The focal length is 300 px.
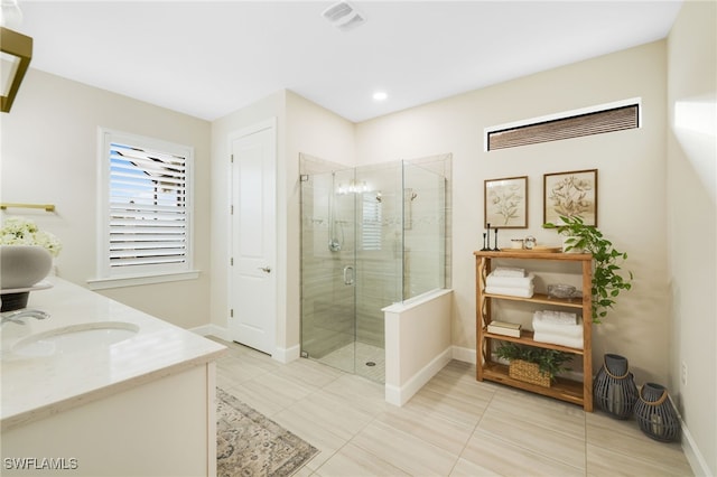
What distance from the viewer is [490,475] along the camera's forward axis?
166 centimetres

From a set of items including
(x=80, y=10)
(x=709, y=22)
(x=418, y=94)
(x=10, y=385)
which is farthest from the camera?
(x=418, y=94)

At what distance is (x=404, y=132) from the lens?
140 inches

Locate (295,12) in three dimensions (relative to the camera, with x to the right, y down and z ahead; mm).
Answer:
(-423, -1509, 2039)

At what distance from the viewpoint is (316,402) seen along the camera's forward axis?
7.77 feet

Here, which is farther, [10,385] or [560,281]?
[560,281]

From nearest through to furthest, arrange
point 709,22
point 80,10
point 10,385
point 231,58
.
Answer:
point 10,385, point 709,22, point 80,10, point 231,58

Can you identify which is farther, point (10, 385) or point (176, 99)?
point (176, 99)

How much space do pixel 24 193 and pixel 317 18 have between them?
2.86 m

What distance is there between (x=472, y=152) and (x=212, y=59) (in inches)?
99.5

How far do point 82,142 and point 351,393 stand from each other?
3417 mm

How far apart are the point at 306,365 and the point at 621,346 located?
8.83 ft

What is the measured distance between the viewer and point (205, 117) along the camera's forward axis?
3.80 m

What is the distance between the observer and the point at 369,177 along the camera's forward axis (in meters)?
3.01

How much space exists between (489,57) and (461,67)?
236mm

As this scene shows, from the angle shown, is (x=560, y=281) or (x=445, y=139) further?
(x=445, y=139)

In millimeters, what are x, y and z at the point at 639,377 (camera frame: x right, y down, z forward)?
(2157, 1072, 2344)

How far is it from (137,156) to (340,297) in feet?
8.72

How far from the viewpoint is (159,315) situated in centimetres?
346

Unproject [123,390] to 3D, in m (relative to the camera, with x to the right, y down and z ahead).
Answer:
(-0.63, 0.41, 0.81)

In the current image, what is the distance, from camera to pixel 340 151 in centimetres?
376

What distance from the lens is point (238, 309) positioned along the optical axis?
11.7 ft

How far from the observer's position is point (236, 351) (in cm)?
339
